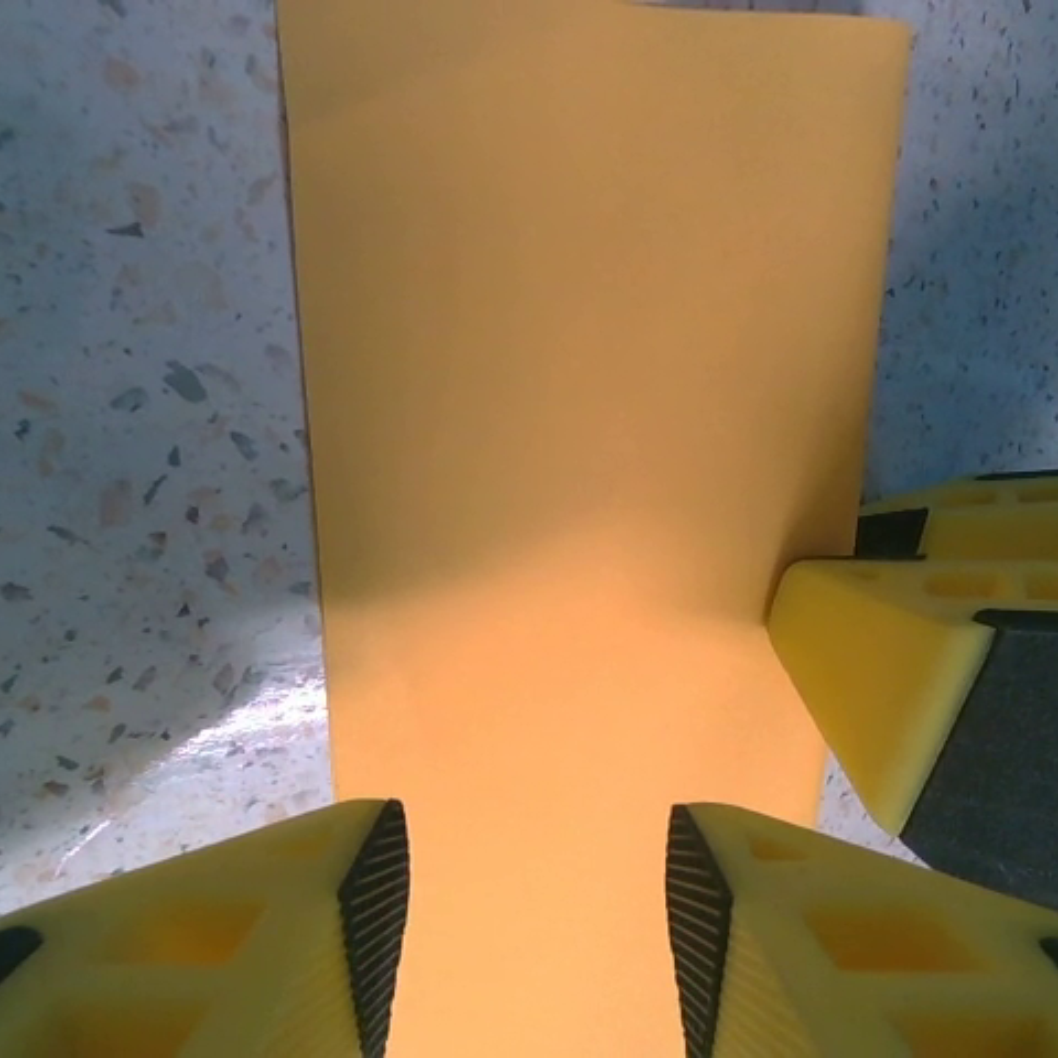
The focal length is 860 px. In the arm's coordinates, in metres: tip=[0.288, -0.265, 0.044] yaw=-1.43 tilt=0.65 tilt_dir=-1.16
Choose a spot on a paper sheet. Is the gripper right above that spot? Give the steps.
Paper sheet: pixel (591, 221)
Spot straight below the gripper: (395, 714)
Error right in the image ≈ 0.031 m
Error up in the image ≈ 0.064 m
Image right, in the arm's axes = (cos(yaw), sin(yaw)) = (cos(-1.43), sin(-1.43)) = (0.140, -0.990)
Image up, in the arm's axes = (-sin(yaw), cos(yaw)) = (0.990, 0.140)
Move = error right × image right + error up × image up = 0.031 × (0.140, -0.990) + 0.064 × (0.990, 0.140) = (0.068, -0.022) m
New position = tip + move = (0.288, -0.265) + (0.068, -0.022) = (0.356, -0.287) m
Distance to move = √(0.068² + (-0.022)²) = 0.071 m
Lined up (within 0.02 m)? 0.071 ≥ 0.02, so no
